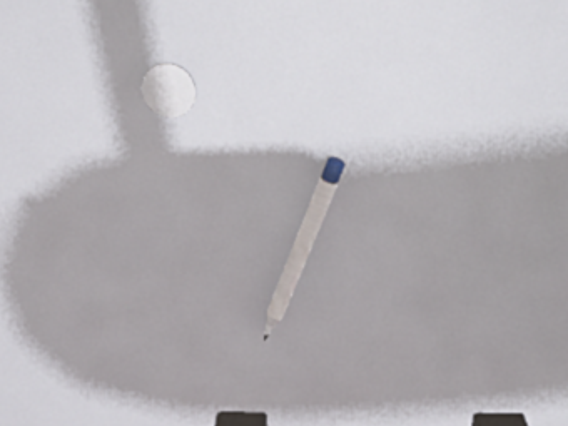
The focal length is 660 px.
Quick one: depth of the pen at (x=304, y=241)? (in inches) 10.7
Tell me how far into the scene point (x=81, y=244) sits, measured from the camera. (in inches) 11.0
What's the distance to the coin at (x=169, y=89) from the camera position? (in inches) 9.9
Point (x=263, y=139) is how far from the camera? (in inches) 10.3
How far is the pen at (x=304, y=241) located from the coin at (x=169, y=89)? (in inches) 3.1
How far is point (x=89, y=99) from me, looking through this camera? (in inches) 10.1
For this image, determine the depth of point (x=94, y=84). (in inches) 10.0
